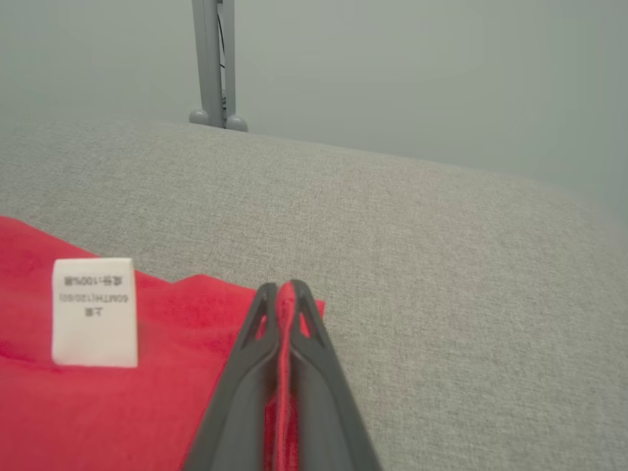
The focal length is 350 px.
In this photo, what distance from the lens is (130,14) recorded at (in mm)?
555

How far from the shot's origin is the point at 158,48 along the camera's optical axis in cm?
58.3

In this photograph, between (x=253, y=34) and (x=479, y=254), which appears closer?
(x=479, y=254)

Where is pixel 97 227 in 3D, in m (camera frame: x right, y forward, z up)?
(-0.129, 0.198, 0.005)

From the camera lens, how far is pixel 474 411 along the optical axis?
0.159 m

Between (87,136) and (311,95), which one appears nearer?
(87,136)

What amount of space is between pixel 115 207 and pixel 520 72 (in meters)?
0.578

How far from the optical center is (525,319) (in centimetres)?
20.7

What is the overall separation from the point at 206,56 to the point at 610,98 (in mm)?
613

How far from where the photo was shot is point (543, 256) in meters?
0.254

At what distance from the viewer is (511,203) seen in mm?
309

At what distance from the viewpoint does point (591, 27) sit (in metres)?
0.504

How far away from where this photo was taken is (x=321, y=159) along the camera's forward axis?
32.3 centimetres

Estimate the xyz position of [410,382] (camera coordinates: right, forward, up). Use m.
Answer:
(0.044, 0.163, -0.067)

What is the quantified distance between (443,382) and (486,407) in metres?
0.020

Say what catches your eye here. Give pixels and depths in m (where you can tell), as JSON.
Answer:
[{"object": "wall post", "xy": [212, 43], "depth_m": 0.578}, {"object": "label", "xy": [95, 312]}]

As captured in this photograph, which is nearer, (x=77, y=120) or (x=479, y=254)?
(x=479, y=254)

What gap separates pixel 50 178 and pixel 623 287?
393 millimetres
